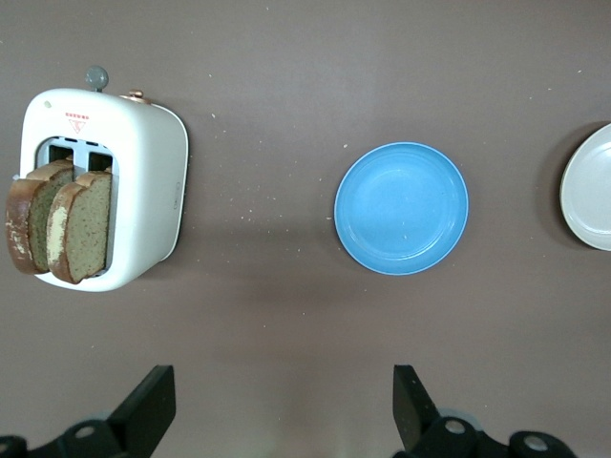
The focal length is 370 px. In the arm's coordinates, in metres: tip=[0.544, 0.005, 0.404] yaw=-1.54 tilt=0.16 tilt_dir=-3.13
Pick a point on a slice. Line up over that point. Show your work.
Slice: at (32, 193)
Spot straight below the gripper: (302, 207)
Gap right in the image ≈ -0.241 m
Gap up in the image ≈ 0.057 m
Image right, in the arm's axes = (cos(yaw), sin(yaw)) = (cos(-1.54), sin(-1.54)) = (0.031, -1.000)
Image up, in the arm's axes = (-sin(yaw), cos(yaw)) = (1.000, 0.031)
Move = gap right × image right + gap up × image up = -0.241 × (0.031, -1.000) + 0.057 × (1.000, 0.031) = (0.050, 0.243) m
Goal = tip + move = (0.544, 0.005) + (0.050, 0.243) = (0.594, 0.248) m
Length of the move = √(0.050² + 0.243²) = 0.248 m
Already lined up (within 0.02 m)? 0.248 ≥ 0.02, so no
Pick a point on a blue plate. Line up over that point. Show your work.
Blue plate: at (402, 200)
Spot straight below the gripper: (302, 207)
Gap right in the image ≈ 0.151 m
Gap up in the image ≈ 0.009 m
Image right, in the arm's axes = (cos(yaw), sin(yaw)) = (cos(-1.54), sin(-1.54)) = (0.031, -1.000)
Image up, in the arm's axes = (-sin(yaw), cos(yaw)) = (1.000, 0.031)
Move = gap right × image right + gap up × image up = 0.151 × (0.031, -1.000) + 0.009 × (1.000, 0.031) = (0.014, -0.151) m
Goal = tip + move = (0.544, 0.005) + (0.014, -0.151) = (0.558, -0.146) m
Length of the move = √(0.014² + (-0.151)²) = 0.152 m
Already lined up (within 0.02 m)? 0.152 ≥ 0.02, so no
